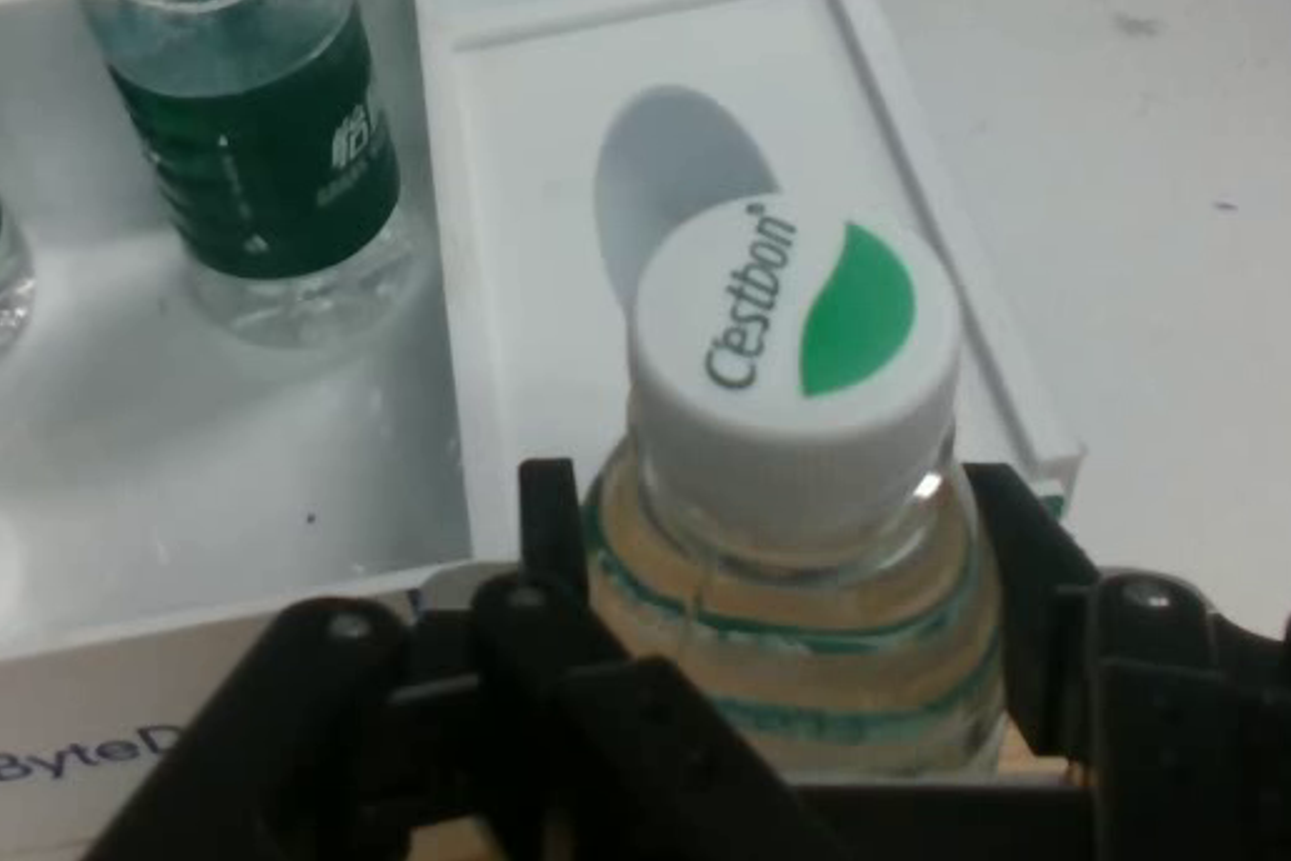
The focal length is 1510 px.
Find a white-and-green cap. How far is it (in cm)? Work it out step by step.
Position in the image: (794, 326)
Edges: (795, 201), (795, 544)
Span in pixels = 544 - 201 = 343 px
Real span ≈ 3.4 cm
Depth = focal length · real span / span in pixels = 1510 · 3.4 / 343 = 15.0 cm
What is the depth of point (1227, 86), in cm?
42.0
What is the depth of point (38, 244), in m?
0.44
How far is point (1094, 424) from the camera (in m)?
0.36
